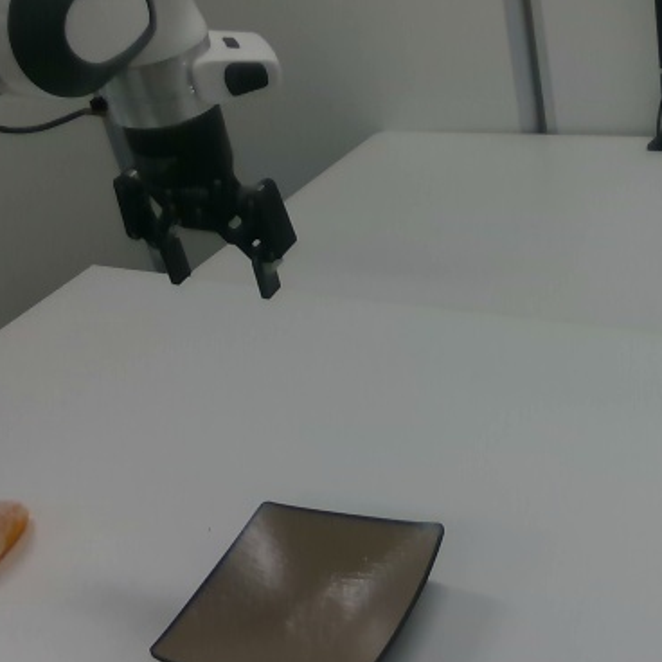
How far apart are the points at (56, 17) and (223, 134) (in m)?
0.193
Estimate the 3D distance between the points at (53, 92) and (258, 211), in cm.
19.3
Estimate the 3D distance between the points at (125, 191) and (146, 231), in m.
0.042
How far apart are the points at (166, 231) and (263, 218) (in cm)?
9.9
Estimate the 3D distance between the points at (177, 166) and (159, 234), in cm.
10.4
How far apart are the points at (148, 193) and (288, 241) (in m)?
0.127
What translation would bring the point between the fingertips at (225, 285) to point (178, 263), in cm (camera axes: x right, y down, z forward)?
-4.2, -1.9, 0.6
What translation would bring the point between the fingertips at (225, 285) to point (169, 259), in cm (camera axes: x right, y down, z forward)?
-4.6, -2.1, -0.6
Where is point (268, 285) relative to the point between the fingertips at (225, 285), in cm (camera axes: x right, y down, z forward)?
4.2, 0.2, -3.2
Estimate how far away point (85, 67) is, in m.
0.689
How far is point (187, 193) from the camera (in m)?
0.868
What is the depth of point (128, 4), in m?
0.703
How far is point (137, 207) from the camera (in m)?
0.906
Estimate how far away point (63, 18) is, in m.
0.667
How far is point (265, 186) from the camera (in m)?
0.853
